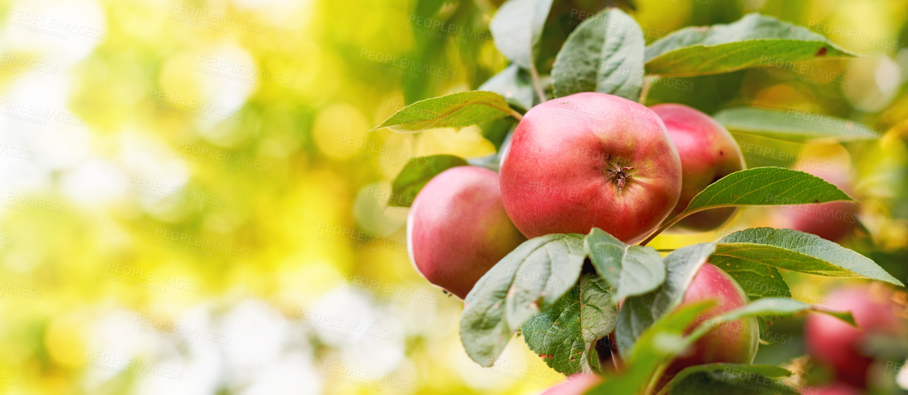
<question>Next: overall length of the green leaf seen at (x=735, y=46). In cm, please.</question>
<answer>That's around 9.5 cm.</answer>
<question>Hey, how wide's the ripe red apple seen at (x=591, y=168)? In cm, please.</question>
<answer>Around 6.6 cm, I'd say.</answer>
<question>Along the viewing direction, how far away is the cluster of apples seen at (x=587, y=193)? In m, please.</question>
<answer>Approximately 0.239 m.</answer>
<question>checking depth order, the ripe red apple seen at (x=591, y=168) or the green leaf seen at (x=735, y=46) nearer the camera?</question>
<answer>The closer one is the ripe red apple.</answer>
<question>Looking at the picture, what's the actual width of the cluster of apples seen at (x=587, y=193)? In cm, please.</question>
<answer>About 11.7 cm across.</answer>
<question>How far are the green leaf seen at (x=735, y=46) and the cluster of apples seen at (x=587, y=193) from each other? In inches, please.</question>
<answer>About 4.3 in.</answer>
